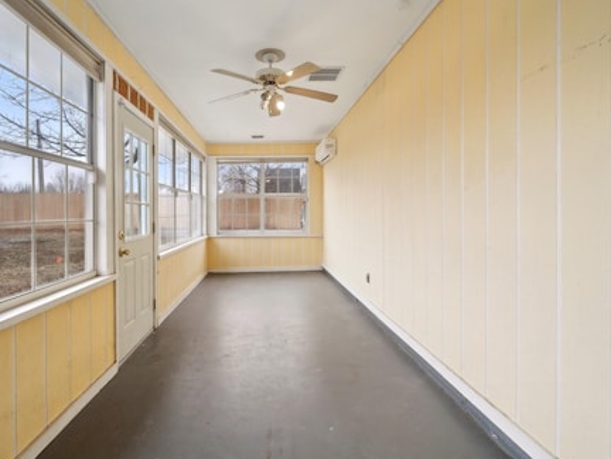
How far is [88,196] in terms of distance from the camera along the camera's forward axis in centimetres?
205

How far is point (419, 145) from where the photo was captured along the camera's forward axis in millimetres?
2530

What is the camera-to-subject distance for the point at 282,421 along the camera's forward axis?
1.88m

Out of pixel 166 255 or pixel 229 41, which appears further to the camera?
pixel 166 255

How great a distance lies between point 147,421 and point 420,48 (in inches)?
126

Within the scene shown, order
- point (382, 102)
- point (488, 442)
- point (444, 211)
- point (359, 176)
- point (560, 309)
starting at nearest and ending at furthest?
point (560, 309) < point (488, 442) < point (444, 211) < point (382, 102) < point (359, 176)

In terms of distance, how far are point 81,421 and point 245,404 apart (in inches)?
38.5

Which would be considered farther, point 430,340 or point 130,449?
point 430,340

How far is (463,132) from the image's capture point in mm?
2009

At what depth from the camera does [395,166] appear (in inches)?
117

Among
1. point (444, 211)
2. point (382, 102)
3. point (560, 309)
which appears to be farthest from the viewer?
point (382, 102)

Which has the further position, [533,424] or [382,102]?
[382,102]

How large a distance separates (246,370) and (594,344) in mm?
2017

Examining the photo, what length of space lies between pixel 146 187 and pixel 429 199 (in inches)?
102

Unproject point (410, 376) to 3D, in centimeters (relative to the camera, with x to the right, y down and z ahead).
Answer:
(76, 110, 250)

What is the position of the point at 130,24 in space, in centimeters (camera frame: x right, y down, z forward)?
(-138, -160, 216)

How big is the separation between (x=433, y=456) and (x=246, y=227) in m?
5.10

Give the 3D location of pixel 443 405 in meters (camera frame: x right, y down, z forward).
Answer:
(0.85, 1.12, 2.16)

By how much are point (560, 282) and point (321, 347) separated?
75.7 inches

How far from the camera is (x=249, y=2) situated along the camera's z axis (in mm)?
2019

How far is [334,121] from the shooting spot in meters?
4.88

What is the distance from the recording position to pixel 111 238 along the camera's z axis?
2.18 m

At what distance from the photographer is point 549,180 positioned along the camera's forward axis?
1.48m
